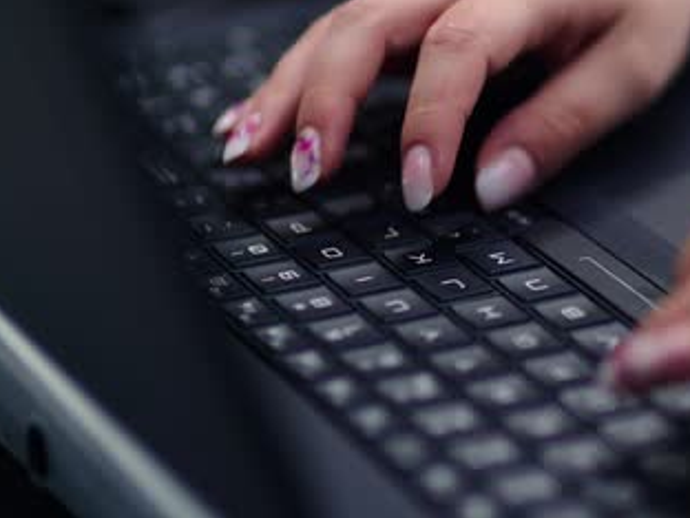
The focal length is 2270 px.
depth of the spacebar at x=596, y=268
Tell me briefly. Roughly 23.0 inches from the viewpoint.
